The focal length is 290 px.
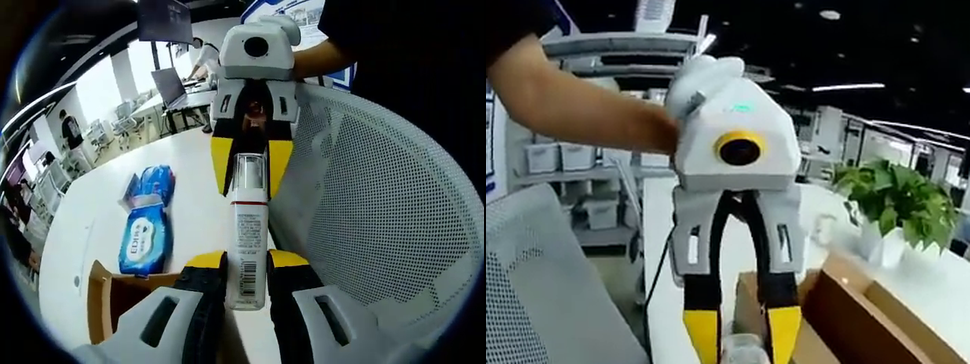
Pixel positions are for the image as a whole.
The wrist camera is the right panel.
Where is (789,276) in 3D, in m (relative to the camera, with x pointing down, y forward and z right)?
(0.058, 0.170, 0.038)

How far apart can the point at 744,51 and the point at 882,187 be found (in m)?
5.00

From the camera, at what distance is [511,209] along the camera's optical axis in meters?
0.19

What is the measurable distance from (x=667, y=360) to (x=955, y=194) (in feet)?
19.99

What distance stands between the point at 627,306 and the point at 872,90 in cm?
581.2

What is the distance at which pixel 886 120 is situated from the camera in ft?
18.43

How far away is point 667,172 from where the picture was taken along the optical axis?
7.415 ft

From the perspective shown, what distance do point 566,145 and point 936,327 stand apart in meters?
2.39

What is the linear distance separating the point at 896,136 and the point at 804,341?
6446 mm

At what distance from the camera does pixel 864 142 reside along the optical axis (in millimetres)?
5978

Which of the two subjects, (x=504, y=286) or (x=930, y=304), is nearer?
(x=504, y=286)

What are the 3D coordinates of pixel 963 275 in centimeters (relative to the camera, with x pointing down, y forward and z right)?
(26.3, 73.1, 82.0)

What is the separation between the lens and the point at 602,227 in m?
2.46

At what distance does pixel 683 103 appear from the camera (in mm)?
174

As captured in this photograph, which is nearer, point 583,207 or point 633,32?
point 633,32

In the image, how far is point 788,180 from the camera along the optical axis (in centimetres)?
18.6

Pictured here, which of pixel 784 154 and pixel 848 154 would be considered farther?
pixel 848 154

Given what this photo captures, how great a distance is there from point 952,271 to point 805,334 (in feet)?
2.37

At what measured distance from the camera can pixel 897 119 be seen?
546.6cm

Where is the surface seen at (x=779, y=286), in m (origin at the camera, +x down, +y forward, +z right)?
(0.062, 0.166, 0.031)

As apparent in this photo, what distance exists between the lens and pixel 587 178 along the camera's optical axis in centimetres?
203.8

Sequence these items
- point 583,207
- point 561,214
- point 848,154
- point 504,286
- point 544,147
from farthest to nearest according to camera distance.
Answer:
point 848,154 → point 583,207 → point 544,147 → point 561,214 → point 504,286

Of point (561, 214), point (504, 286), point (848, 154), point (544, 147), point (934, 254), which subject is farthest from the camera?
point (848, 154)
